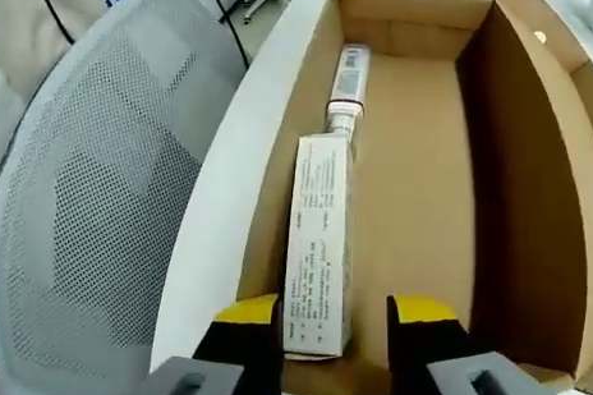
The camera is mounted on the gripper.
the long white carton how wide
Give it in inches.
about 1.1 inches
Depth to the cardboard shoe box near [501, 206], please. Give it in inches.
about 6.5 inches
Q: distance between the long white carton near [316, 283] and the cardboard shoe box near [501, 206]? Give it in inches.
about 5.5 inches
